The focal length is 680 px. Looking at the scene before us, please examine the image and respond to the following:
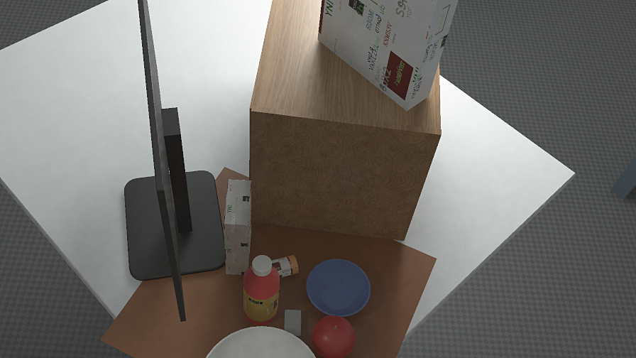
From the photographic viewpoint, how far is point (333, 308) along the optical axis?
1.161 meters

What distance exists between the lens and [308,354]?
105.1cm

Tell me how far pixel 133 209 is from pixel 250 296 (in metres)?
0.320

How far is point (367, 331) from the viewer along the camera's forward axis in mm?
1145

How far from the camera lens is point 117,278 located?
1.167 metres

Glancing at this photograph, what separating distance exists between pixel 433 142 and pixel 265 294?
0.349 m

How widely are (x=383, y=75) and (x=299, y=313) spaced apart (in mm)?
419

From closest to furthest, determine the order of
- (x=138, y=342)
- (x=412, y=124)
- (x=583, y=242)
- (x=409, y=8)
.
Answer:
(x=409, y=8) < (x=412, y=124) < (x=138, y=342) < (x=583, y=242)

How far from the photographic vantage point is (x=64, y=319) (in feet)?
6.833

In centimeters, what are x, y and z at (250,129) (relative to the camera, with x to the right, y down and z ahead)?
(-10.6, -7.7, 105.8)

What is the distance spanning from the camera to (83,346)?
2037 mm

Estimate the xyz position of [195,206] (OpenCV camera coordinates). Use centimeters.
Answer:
(-22.8, 5.1, 125.6)

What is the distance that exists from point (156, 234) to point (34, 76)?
1.622 feet

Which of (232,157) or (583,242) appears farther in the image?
(583,242)

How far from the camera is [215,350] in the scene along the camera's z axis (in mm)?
1039

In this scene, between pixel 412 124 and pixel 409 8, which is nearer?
pixel 409 8

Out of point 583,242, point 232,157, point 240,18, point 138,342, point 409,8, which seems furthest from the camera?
point 583,242

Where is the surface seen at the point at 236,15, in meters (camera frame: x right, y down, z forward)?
(-0.193, -0.386, 1.601)

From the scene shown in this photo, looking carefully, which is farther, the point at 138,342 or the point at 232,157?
the point at 232,157

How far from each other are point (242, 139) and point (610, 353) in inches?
58.81

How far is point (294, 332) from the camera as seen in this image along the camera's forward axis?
1.115 m

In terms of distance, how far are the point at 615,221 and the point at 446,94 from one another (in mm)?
1322

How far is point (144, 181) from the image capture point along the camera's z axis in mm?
1280
